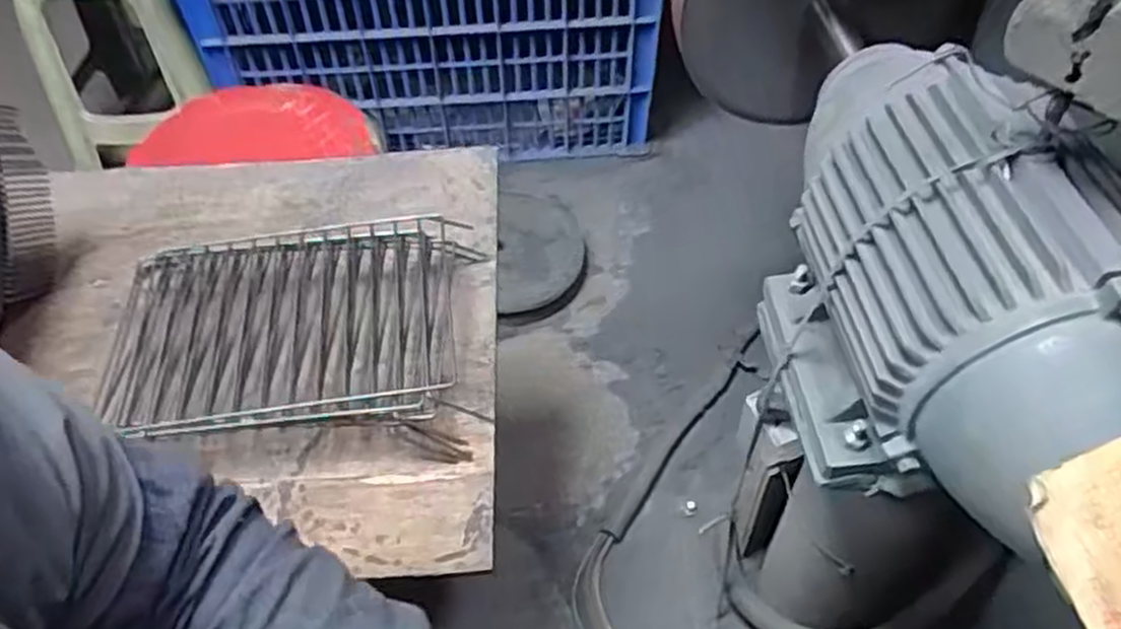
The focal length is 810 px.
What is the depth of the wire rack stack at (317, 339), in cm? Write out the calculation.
Endpoints: (97, 409), (489, 257)
Real size ~ 34.6 cm
Size in the image = sqrt((489 - 97)**2 + (409 - 257)**2) = 420 px
Distance from the camera = focal length * real size / size in the image = 810 * 34.6 / 420 = 66.7 cm
